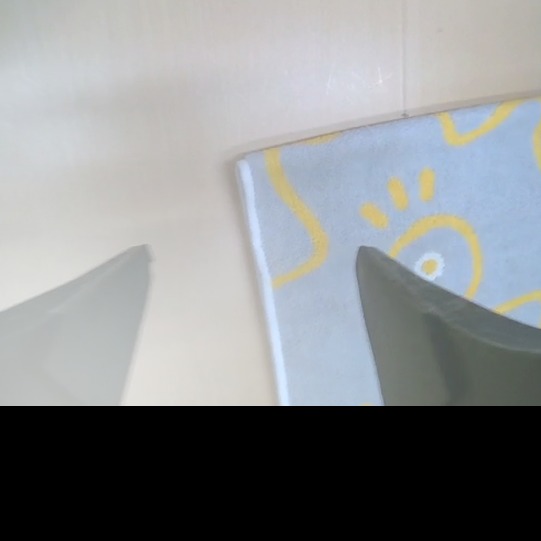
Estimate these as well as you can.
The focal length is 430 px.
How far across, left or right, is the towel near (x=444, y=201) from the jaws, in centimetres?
right 11.4 cm

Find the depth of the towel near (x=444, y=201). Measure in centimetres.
26.4 cm

